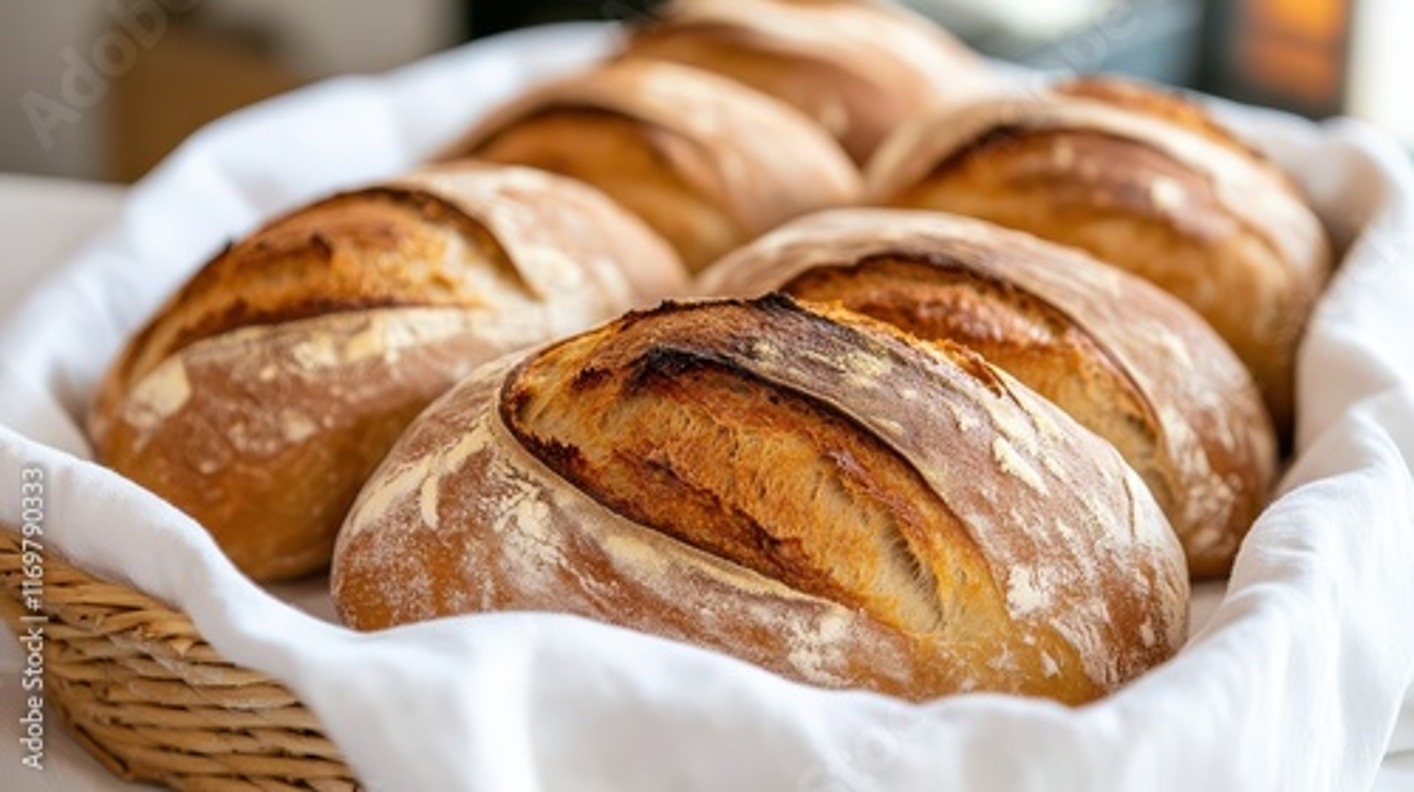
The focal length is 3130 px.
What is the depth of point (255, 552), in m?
0.861
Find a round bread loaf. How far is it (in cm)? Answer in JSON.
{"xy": [781, 507], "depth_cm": 73.4}
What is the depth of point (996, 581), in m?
0.732
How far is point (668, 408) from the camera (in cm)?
74.8
